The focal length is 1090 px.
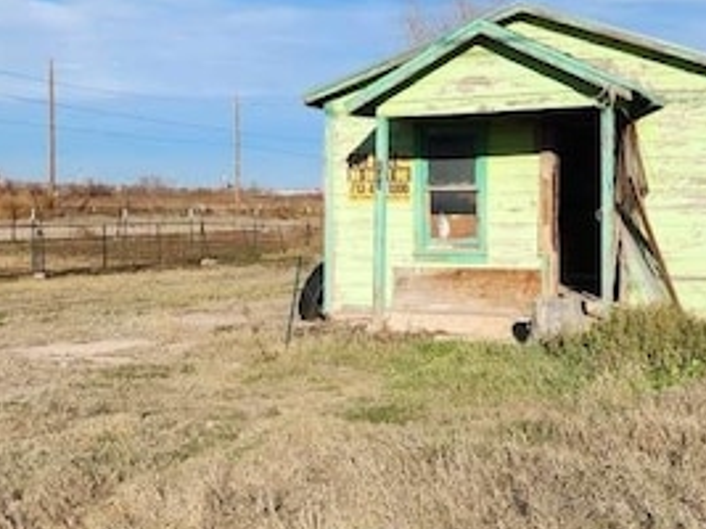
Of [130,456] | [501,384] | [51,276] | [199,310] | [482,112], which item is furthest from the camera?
[51,276]

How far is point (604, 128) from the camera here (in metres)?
11.7

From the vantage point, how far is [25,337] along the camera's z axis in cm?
1425

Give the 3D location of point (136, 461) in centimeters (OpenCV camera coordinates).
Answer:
(-138, 127, 723)

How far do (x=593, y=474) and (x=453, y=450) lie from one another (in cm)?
103

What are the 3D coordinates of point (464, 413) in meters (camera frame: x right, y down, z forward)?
(0.85, 1.14, 8.29)

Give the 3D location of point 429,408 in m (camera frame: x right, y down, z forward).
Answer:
(0.62, 1.14, 8.67)

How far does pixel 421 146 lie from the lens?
13850 mm

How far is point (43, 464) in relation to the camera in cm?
718

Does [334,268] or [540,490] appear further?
[334,268]

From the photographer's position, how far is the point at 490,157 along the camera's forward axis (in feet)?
44.1

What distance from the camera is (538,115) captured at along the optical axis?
13.1 meters

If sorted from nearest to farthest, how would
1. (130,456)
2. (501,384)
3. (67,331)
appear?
(130,456)
(501,384)
(67,331)

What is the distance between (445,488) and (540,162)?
26.0ft

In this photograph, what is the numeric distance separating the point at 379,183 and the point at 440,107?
46.6 inches

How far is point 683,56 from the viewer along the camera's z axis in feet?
40.9

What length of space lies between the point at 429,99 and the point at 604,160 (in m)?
2.33

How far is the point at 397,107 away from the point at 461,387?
4.64 metres

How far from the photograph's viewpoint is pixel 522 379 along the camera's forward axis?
31.6 feet

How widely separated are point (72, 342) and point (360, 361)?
4177 mm

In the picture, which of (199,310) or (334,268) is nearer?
(334,268)

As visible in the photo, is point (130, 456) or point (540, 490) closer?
point (540, 490)

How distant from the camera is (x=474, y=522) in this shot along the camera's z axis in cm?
526
